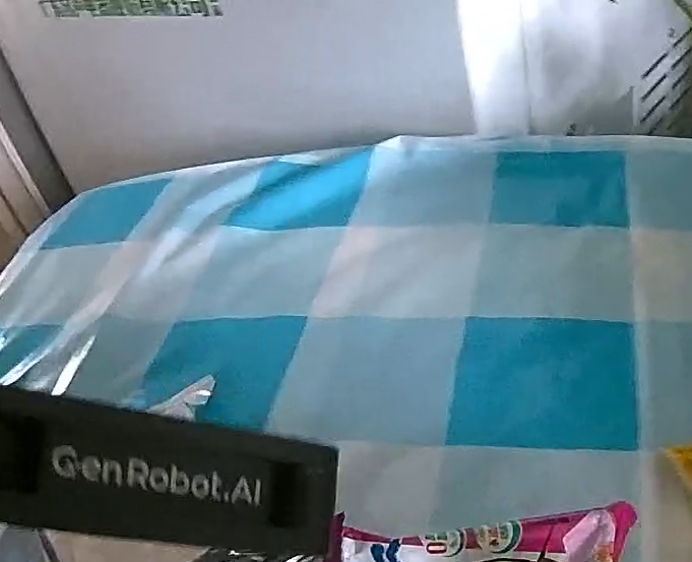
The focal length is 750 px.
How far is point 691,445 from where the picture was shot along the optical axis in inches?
7.08

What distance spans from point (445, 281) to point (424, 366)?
4.3 centimetres

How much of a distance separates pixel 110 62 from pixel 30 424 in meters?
0.464

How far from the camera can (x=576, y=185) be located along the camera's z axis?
302mm

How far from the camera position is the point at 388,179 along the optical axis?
1.087 ft

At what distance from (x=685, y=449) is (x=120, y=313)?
0.219m

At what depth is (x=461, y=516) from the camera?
0.193 meters

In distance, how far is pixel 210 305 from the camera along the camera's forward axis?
29.0 centimetres

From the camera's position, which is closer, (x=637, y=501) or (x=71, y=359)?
(x=637, y=501)

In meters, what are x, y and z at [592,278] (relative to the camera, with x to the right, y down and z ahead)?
(0.086, -0.002, 0.257)

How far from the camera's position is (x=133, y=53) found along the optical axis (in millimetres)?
480

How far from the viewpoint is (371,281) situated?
0.279 metres

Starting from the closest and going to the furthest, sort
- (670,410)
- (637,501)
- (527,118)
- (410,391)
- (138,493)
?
(138,493) < (637,501) < (670,410) < (410,391) < (527,118)

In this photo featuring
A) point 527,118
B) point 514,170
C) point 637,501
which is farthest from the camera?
point 527,118

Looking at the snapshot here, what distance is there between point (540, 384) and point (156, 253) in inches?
7.07

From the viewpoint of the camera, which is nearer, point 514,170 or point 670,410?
point 670,410

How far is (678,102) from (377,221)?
31.3 centimetres

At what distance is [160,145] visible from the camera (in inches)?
21.42

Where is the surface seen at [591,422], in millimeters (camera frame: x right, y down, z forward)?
(71, 40, 207)

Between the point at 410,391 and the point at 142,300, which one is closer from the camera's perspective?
the point at 410,391

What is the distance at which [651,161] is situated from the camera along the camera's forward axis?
30.7 centimetres

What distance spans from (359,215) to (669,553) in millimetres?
190

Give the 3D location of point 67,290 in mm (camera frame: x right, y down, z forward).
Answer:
(-126, 0, 327)
